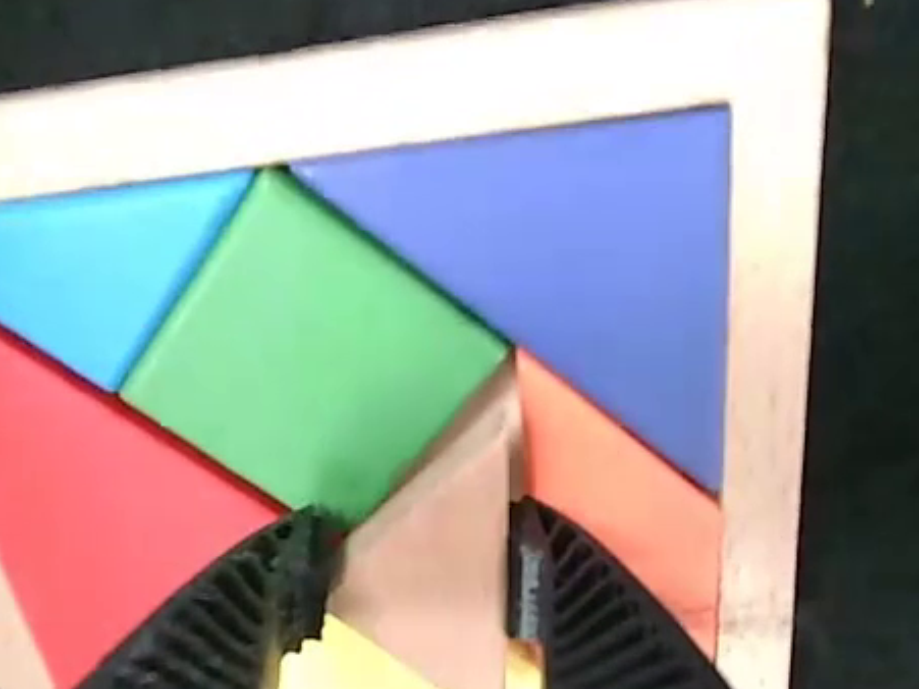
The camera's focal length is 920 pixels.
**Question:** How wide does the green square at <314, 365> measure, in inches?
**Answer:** I'd estimate 1.5 inches.

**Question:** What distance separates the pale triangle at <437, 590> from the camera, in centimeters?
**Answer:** 13.0 centimeters or so.

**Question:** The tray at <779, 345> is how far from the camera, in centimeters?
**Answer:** Its depth is about 12.5 centimeters.

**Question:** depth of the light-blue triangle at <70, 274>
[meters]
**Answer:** It's roughly 0.122 meters from the lens.

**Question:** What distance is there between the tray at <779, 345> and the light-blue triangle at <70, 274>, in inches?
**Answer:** About 3.7 inches.

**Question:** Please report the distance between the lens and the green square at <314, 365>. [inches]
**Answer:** Estimated at 5.0 inches.

